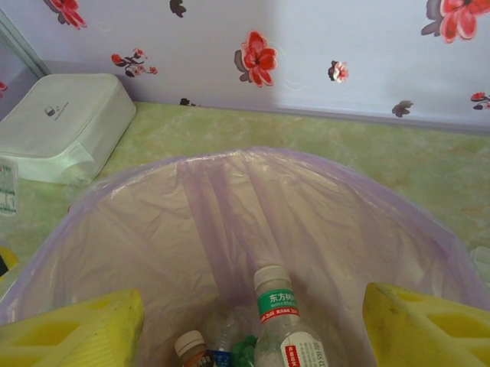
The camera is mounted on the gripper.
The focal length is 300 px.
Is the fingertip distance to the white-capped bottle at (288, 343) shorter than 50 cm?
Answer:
Yep.
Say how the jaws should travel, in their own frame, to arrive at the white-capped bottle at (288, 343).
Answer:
Right: 3.5 cm, down: 17.0 cm and forward: 11.3 cm.
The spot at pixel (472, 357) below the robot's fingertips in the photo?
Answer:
Yep.
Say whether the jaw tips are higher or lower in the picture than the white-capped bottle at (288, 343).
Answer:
Higher.
